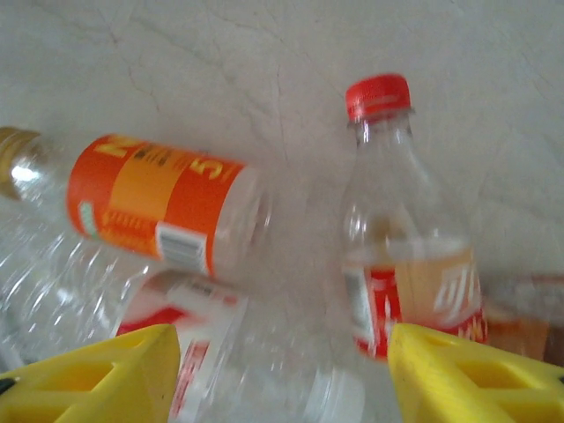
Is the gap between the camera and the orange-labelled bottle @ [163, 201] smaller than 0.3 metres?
Yes
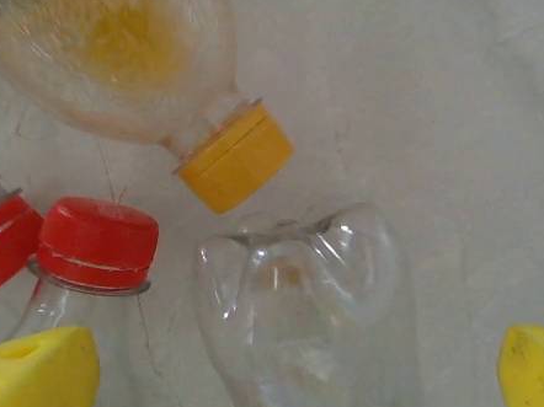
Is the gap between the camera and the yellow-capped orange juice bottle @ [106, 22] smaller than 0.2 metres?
Yes
